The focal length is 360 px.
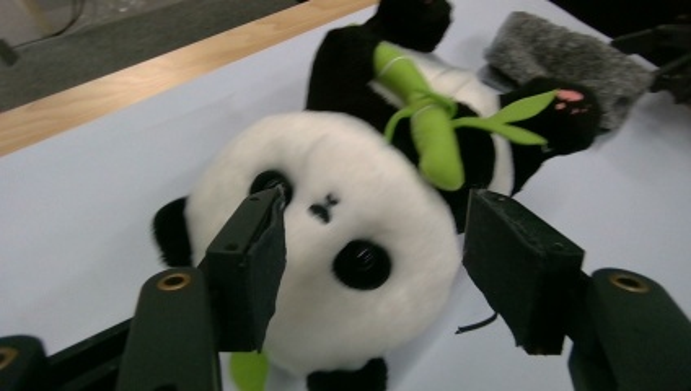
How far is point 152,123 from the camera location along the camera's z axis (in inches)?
11.13

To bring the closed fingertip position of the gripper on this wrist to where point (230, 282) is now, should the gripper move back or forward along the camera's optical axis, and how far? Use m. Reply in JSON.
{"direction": "back", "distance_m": 0.044}

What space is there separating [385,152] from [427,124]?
0.084 feet

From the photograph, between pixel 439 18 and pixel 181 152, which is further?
pixel 181 152

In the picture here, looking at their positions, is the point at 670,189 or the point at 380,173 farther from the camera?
the point at 670,189

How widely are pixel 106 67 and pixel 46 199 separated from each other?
1268 mm

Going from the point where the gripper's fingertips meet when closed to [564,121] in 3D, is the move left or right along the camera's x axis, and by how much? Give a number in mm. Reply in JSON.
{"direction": "right", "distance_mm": 107}

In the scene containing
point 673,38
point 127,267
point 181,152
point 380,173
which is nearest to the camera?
point 380,173

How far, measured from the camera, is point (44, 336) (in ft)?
0.638

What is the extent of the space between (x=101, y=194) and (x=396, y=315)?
0.710 feet

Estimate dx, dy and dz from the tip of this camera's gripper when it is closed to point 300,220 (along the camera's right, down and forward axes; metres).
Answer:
(-0.029, 0.004, 0.043)

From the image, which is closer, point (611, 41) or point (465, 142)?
point (465, 142)

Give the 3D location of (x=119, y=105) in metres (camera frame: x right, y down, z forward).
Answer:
(-0.201, -0.081, 0.312)

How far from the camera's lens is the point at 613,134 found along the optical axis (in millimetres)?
361

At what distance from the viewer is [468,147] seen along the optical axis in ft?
0.572

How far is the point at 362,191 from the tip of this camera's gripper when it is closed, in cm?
4.1

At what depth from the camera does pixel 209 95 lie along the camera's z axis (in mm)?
307

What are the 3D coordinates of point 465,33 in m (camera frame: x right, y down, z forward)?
(0.142, -0.193, 0.417)

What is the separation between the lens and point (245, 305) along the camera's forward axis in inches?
2.81

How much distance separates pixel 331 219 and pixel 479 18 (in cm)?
40.7

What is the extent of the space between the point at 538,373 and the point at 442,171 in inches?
6.55

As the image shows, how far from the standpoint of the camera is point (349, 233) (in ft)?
0.507

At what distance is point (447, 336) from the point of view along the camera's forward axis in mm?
230

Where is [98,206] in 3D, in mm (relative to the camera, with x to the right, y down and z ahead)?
(-168, 7, 239)

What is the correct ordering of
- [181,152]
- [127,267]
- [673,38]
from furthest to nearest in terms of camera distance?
[673,38] → [181,152] → [127,267]

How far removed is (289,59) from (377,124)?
198mm

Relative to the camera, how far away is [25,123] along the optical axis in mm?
288
